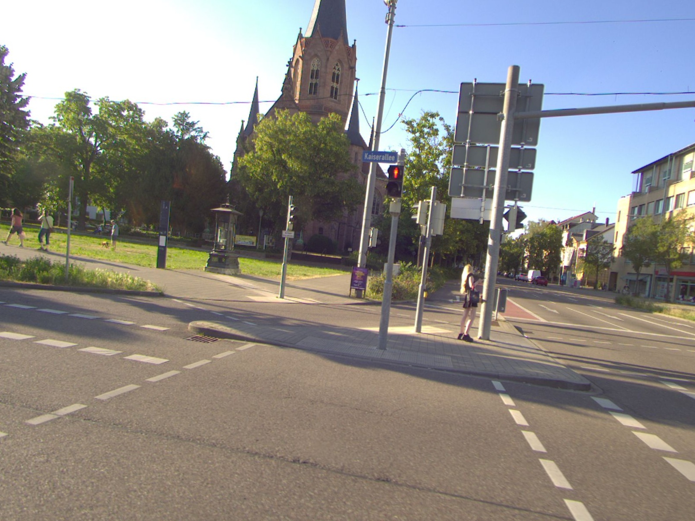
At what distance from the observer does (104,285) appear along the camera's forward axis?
1208cm

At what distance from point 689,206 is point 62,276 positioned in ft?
221

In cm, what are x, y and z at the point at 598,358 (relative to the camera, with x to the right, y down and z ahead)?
(580, 217, 974)

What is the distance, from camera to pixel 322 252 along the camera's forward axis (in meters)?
61.8

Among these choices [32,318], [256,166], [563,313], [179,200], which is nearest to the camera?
[32,318]

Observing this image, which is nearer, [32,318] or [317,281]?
[32,318]

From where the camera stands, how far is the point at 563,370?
298 inches

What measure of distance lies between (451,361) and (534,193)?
5279 mm

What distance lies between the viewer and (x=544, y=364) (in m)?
7.90

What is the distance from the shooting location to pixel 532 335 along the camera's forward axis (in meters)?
12.5

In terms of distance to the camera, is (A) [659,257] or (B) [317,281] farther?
(A) [659,257]

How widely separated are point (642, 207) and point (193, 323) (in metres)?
77.9

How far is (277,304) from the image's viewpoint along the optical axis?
13.8 m

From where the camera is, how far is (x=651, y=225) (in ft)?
185

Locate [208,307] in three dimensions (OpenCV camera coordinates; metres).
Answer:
(-3.64, 1.19, 11.29)

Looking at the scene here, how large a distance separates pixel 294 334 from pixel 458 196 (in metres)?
5.48

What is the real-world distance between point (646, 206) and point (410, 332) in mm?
71937

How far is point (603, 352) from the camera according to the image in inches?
420

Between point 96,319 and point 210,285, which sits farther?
point 210,285

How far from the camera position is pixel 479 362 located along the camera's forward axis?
742 cm

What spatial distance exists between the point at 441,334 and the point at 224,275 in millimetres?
11979

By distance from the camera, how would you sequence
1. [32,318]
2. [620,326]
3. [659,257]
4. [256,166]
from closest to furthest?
[32,318] < [620,326] < [256,166] < [659,257]

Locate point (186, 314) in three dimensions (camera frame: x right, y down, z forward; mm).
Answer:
(-3628, 1170, 9693)
